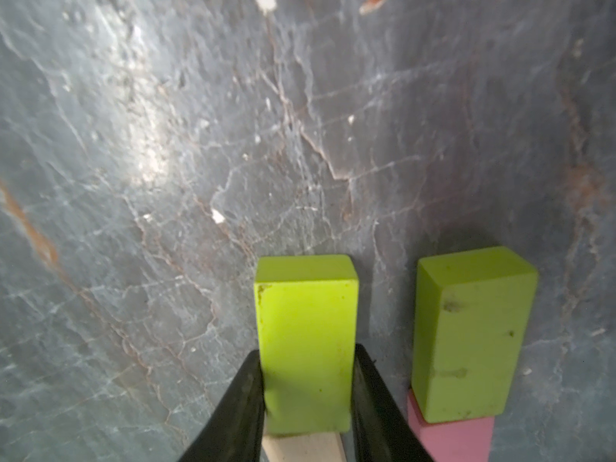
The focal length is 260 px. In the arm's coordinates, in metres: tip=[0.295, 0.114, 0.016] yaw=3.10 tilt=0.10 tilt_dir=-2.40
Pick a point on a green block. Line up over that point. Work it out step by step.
Green block: pixel (307, 308)
Where the gripper would land: (305, 371)
Offset right in the picture ≈ 0.000 m
Offset up in the picture ≈ 0.033 m
Picture right, in the arm's axes = (cos(yaw), sin(yaw)) = (cos(3.10), sin(3.10)) = (-0.999, 0.042)
Picture up, in the arm's axes = (-sin(yaw), cos(yaw)) = (-0.042, -0.999)
Move = offset right × picture right + offset up × picture up = 0.000 × (-0.999, 0.042) + 0.033 × (-0.042, -0.999) = (-0.001, -0.033) m
Target = tip + move = (0.295, 0.114) + (-0.001, -0.033) = (0.294, 0.081) m
Distance to move = √((-0.001)² + (-0.033)²) = 0.033 m
Lined up before the move (within 0.02 m)? 0.033 ≥ 0.02, so no
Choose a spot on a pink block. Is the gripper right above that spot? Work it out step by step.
Pink block: pixel (453, 437)
Where the gripper would land: (305, 371)
Offset right in the picture ≈ 0.058 m
Offset up in the picture ≈ -0.029 m
Picture right, in the arm's axes = (cos(yaw), sin(yaw)) = (cos(3.10), sin(3.10)) = (-0.999, 0.042)
Picture up, in the arm's axes = (-sin(yaw), cos(yaw)) = (-0.042, -0.999)
Move = offset right × picture right + offset up × picture up = 0.058 × (-0.999, 0.042) + (-0.029) × (-0.042, -0.999) = (-0.057, 0.031) m
Target = tip + move = (0.295, 0.114) + (-0.057, 0.031) = (0.238, 0.145) m
Distance to move = √((-0.057)² + 0.031²) = 0.065 m
Lined up (within 0.02 m)? 0.065 ≥ 0.02, so no
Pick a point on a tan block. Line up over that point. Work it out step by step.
Tan block: pixel (303, 445)
Where the gripper would land: (305, 371)
Offset right in the picture ≈ -0.002 m
Offset up in the picture ≈ -0.029 m
Picture right, in the arm's axes = (cos(yaw), sin(yaw)) = (cos(3.10), sin(3.10)) = (-0.999, 0.042)
Picture up, in the arm's axes = (-sin(yaw), cos(yaw)) = (-0.042, -0.999)
Move = offset right × picture right + offset up × picture up = -0.002 × (-0.999, 0.042) + (-0.029) × (-0.042, -0.999) = (0.003, 0.029) m
Target = tip + move = (0.295, 0.114) + (0.003, 0.029) = (0.298, 0.143) m
Distance to move = √(0.003² + 0.029²) = 0.029 m
Lined up before the move (within 0.02 m)? 0.029 ≥ 0.02, so no
